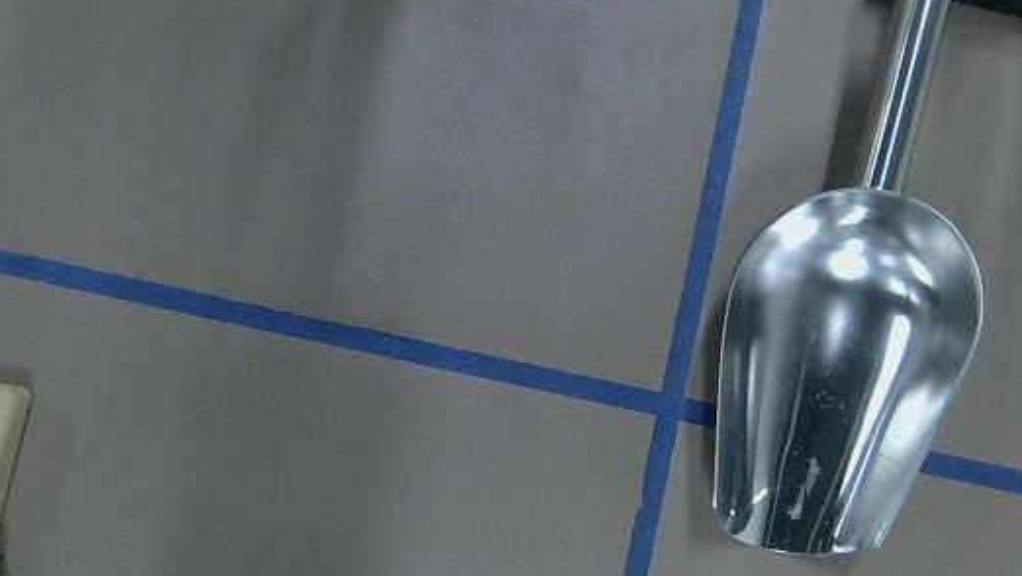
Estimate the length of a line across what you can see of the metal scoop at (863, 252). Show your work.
Actual span ≈ 8.3 cm
Edges: (782, 215), (983, 307)
Apparent span = √((983 − 782)² + (307 − 215)²) = 221 px
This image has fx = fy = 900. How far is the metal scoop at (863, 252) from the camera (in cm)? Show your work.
Distance from the camera = focal length × actual span ÷ apparent span = 900 × 8.3 ÷ 221 = 33.8 cm
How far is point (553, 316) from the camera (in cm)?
38.4
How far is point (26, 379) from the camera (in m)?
0.376
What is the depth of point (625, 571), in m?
0.377
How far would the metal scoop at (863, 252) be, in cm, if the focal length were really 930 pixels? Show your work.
Distance from the camera = focal length × actual span ÷ apparent span = 930 × 8.3 ÷ 221 = 34.9 cm
